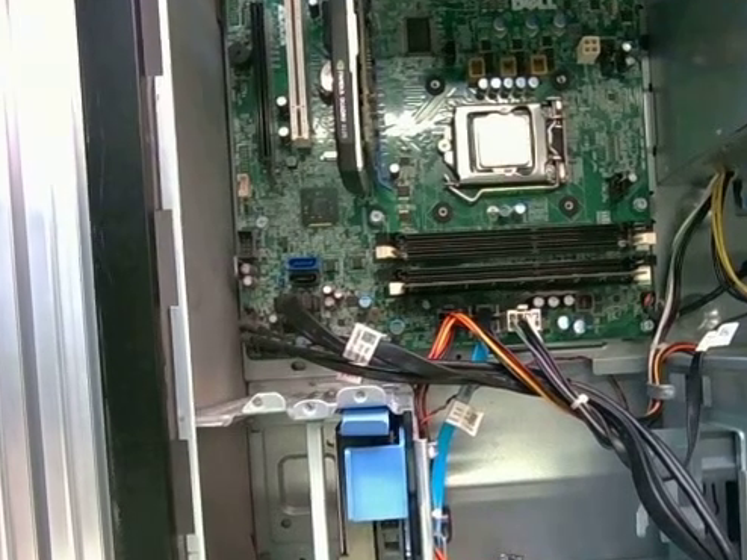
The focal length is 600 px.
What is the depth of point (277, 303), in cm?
31.0
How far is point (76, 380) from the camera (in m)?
0.363
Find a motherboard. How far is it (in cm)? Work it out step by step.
Pixel: (440, 149)
Opposite edges: (235, 171), (647, 171)
Apparent size = 647 - 235 = 412 px
Actual size ≈ 24.4 cm
Distance from the camera = focal length × actual size / apparent size = 600 × 24.4 / 412 = 35.5 cm
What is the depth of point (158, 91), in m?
0.196
